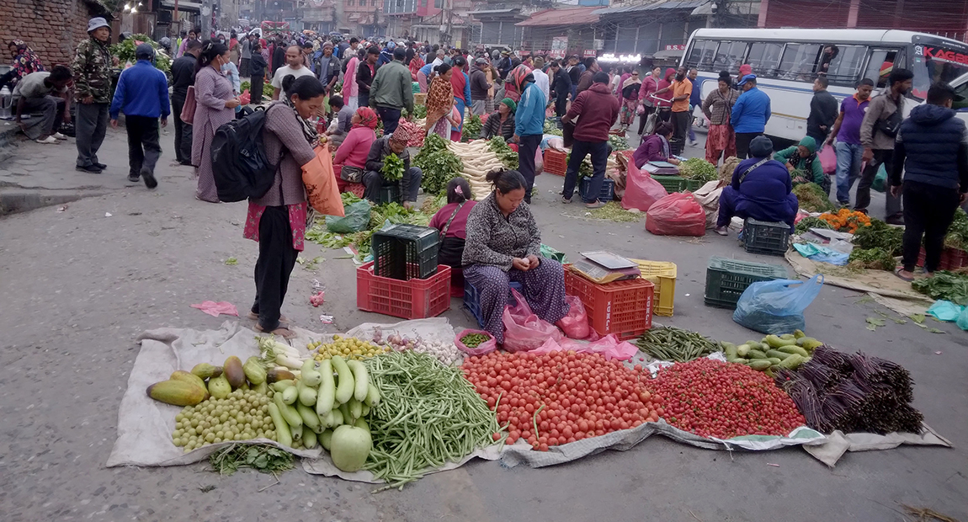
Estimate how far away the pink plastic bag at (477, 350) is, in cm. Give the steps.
Edges: (453, 342), (496, 342)
Actual size ≈ 31.1 cm
Size in pixels = 496 - 453 = 43 px
Focal length ≈ 680 px
Distance = focal length · actual size / size in pixels = 680 · 31.1 / 43 = 491.8 cm
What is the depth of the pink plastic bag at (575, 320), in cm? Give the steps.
Edges: (573, 296), (573, 338)
Actual size ≈ 34.4 cm
Size in pixels = 338 - 296 = 42 px
Distance = focal length · actual size / size in pixels = 680 · 34.4 / 42 = 557.0 cm
